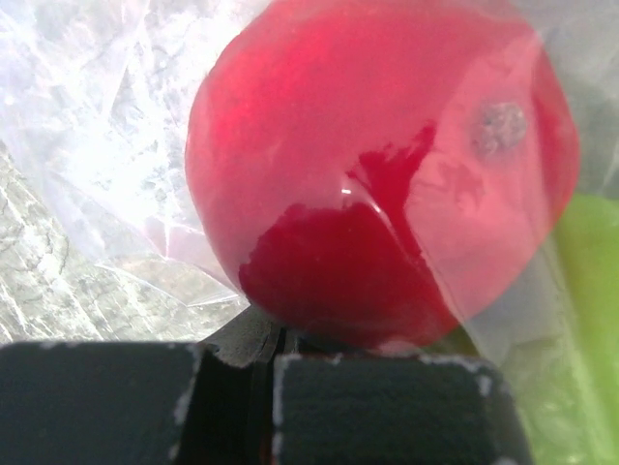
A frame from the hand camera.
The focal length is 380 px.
camera to pixel (340, 167) distance pls
Report lengths in inches. 2.9 inches.
Measure the red fruit @ (377, 174) to pixel (191, 258), straight line. Report lengths in inches. 4.6 inches.
how far is pixel (127, 185) from pixel (504, 444) in real life
Report lengths in inches. 6.0 inches.
Looking at this photo, is pixel (504, 444) or the red fruit @ (377, 174) farther from where the picture was taken? The red fruit @ (377, 174).
What's the as-the-crow-flies distance from pixel (612, 135) to pixel (340, 167) (inches)? 3.5 inches.
